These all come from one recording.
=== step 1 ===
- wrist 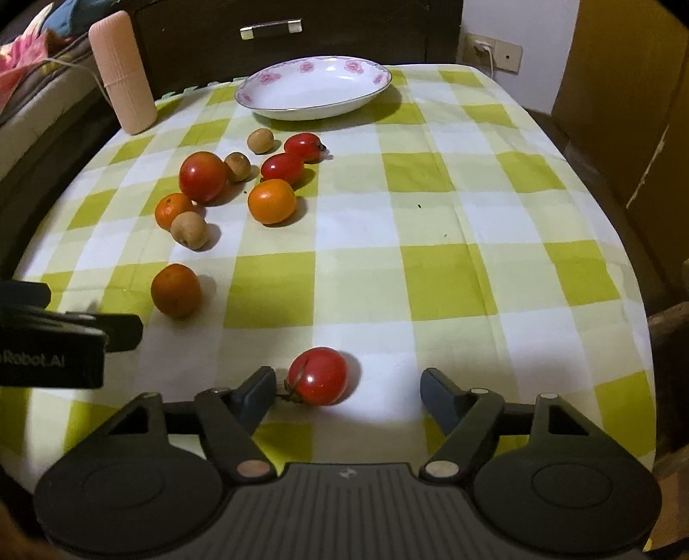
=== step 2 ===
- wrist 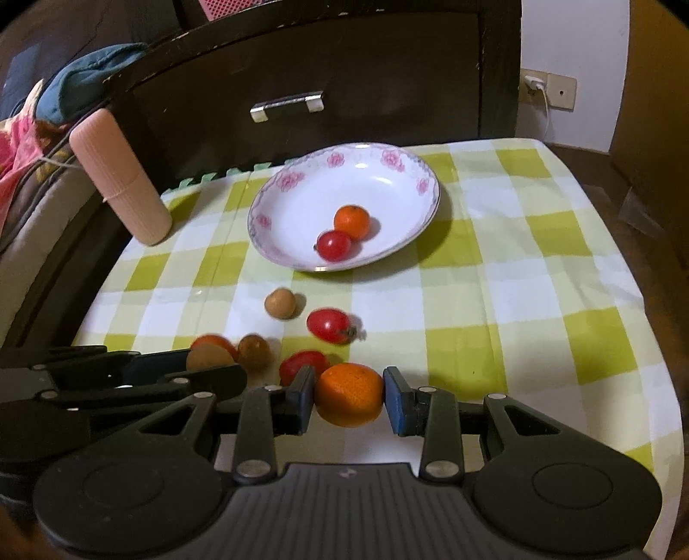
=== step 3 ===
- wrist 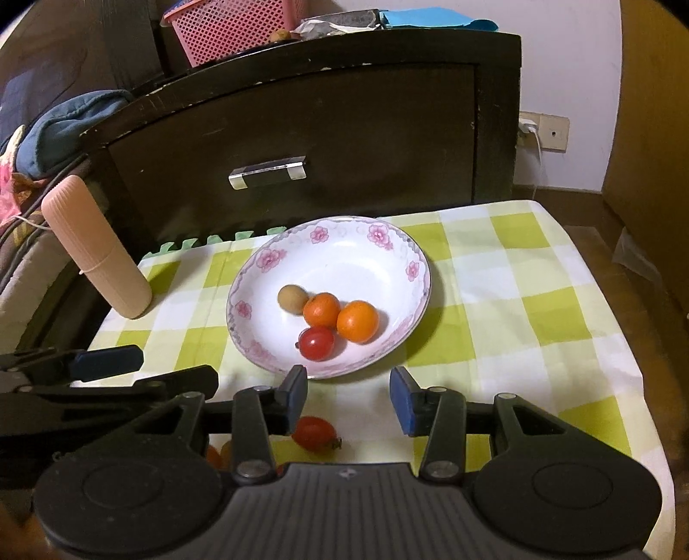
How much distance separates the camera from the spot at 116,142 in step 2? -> 24.7 cm.
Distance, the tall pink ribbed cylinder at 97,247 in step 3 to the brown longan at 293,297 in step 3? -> 22.1 cm.
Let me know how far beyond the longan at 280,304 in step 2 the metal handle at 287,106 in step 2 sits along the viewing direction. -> 7.1 cm.
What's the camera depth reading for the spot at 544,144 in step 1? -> 27.8 cm.
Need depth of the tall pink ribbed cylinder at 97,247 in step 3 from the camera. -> 25.7 cm.
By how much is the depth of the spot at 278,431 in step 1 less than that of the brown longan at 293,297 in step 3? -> 12.5 cm.
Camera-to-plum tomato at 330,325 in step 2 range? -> 22.7 cm.
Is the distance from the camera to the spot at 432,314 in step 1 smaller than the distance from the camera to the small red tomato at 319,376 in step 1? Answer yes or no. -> No.
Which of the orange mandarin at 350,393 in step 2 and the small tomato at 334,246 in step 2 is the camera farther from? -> The small tomato.
